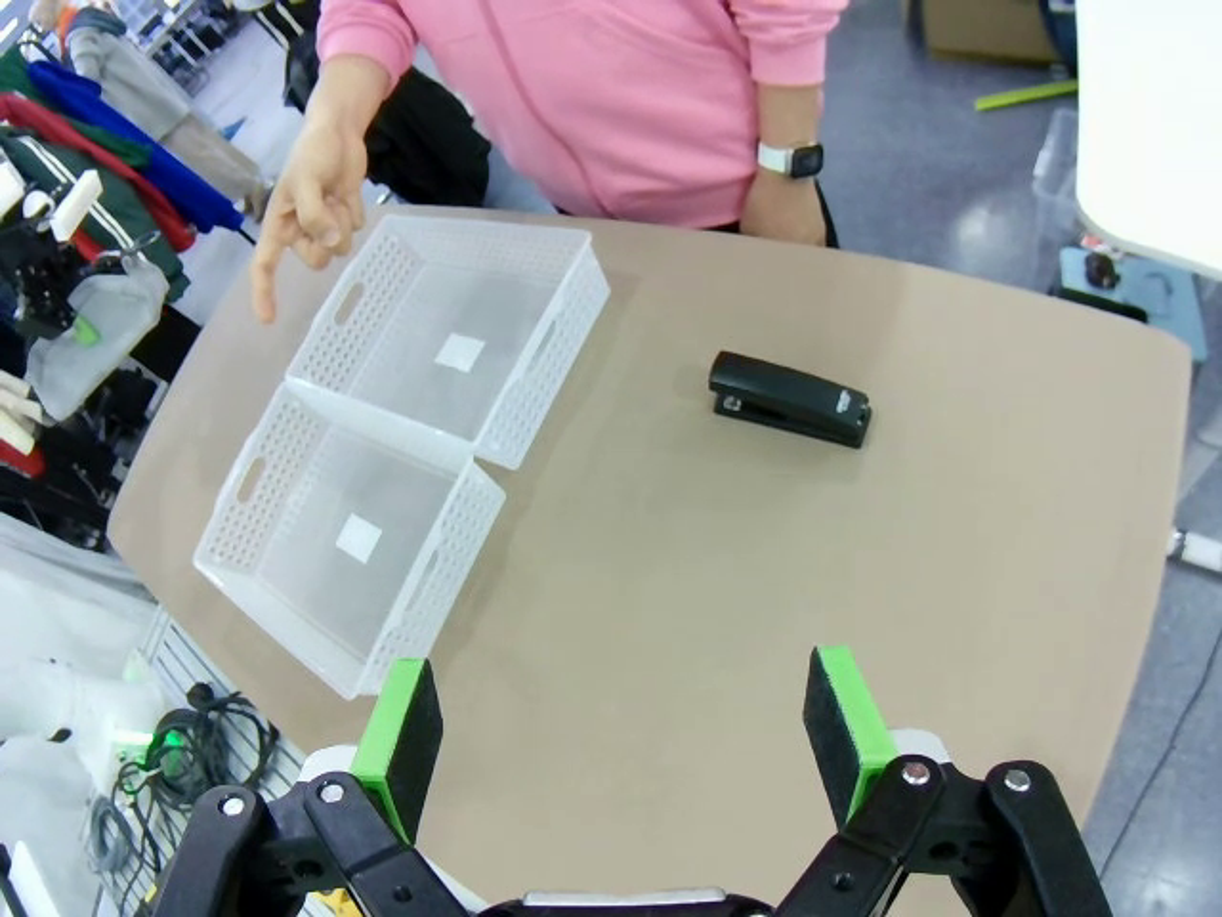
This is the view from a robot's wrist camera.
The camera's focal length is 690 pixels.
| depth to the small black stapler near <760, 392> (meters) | 0.475 |
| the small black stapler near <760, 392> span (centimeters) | 11.8 |
